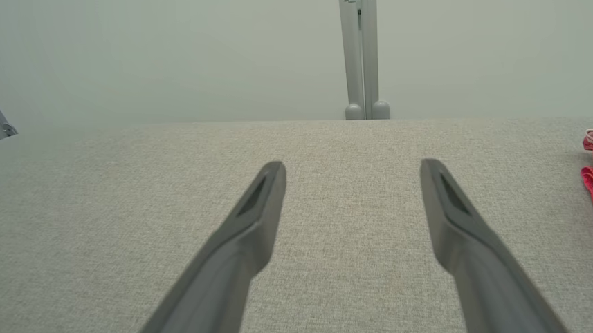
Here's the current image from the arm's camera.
[INFO] lens-to-spot at <470, 42> distance (m): 0.631
[INFO] lens-to-spot at <443, 219> distance (m): 0.082
[INFO] lens-to-spot at <39, 318> distance (m): 0.269
[INFO] lens-to-spot at <174, 73> distance (m): 0.803
